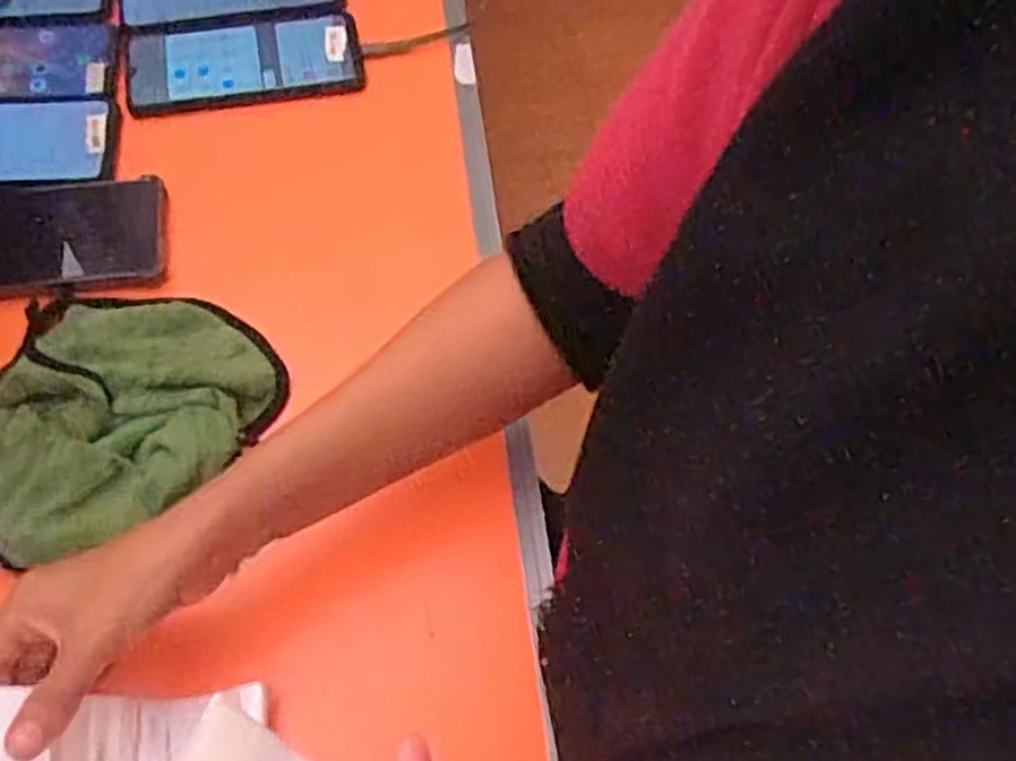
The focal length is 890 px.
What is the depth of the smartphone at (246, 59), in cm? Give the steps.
Opposite edges: (125, 77), (362, 53)
True size across the view ~ 16.6 cm
Size in pixels = sqrt((362 - 125)**2 + (77 - 53)**2) = 238 px
Depth = focal length * true size / size in pixels = 890 * 16.6 / 238 = 62.1 cm
